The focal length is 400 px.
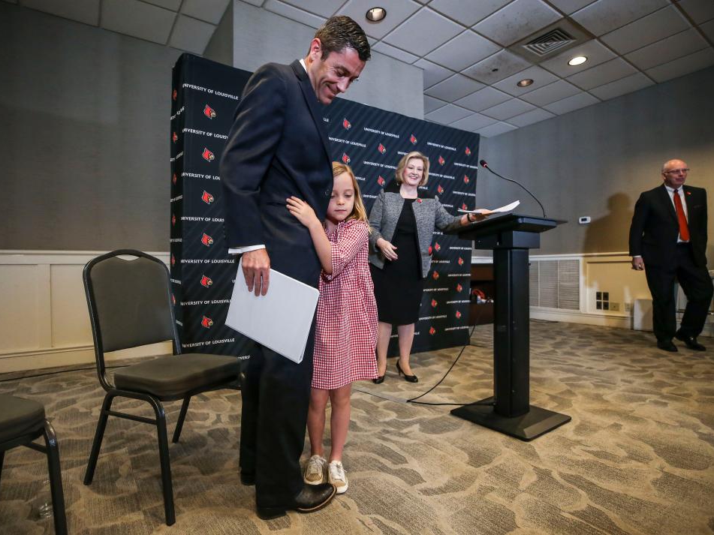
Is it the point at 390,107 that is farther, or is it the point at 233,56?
the point at 390,107

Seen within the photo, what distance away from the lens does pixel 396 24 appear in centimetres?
362

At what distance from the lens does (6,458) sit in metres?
1.61

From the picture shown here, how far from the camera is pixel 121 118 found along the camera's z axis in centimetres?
358

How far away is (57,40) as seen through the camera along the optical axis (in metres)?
3.37

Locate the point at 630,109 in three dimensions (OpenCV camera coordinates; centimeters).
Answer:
(342, -198, 503)

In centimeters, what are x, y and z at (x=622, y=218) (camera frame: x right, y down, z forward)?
(333, -61, 506)

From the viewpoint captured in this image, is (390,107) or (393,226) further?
(390,107)

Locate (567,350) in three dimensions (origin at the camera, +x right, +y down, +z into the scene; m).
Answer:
(1.93, 0.76, 3.69)

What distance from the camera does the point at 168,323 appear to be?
1616 mm

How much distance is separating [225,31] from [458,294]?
10.3ft

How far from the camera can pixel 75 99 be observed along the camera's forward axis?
341cm

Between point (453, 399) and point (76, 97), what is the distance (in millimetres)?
3839

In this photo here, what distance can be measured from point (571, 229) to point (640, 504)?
195 inches

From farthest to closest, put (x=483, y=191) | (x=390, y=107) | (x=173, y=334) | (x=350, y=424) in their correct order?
(x=483, y=191), (x=390, y=107), (x=350, y=424), (x=173, y=334)

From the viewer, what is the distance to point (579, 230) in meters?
5.49

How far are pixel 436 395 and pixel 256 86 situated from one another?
1.97m

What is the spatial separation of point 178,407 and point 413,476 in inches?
56.8

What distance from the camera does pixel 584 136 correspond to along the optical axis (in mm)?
5480

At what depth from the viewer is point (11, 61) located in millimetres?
3204

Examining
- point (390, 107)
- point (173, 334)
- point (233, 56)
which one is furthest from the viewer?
point (390, 107)

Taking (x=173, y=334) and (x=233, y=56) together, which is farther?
(x=233, y=56)

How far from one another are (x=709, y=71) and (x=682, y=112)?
441mm
